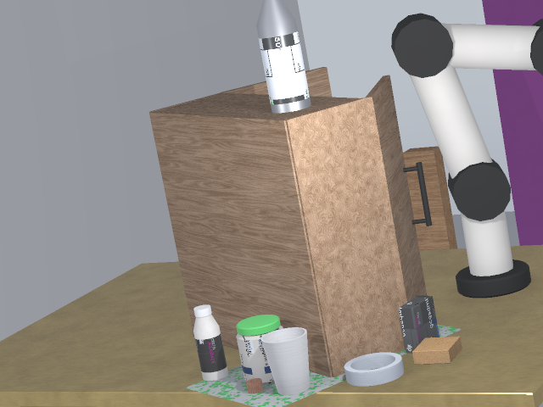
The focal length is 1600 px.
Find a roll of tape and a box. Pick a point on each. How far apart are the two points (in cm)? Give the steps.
Roll of tape: pixel (375, 376), depth ≈ 260.9 cm
Box: pixel (437, 350), depth ≈ 265.7 cm
Gap across the image ≈ 11.3 cm
Depth gap = 265.7 − 260.9 = 4.8 cm
Total distance = √(gap across the image² + depth gap²) = √(11.3² + 4.8²) = 12.3 cm
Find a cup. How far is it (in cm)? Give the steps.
Pixel: (288, 359)
Edges: (283, 328), (288, 394)
Size in pixels = √((288 − 283)² + (394 − 328)²) = 66 px
True size ≈ 11.5 cm
Distance = focal length × true size / size in pixels = 1600 × 11.5 / 66 = 278.8 cm
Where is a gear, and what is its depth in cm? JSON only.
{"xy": [254, 386], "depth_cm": 268.0}
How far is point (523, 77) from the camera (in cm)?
391.5
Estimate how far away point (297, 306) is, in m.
2.724
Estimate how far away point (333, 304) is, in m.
2.679
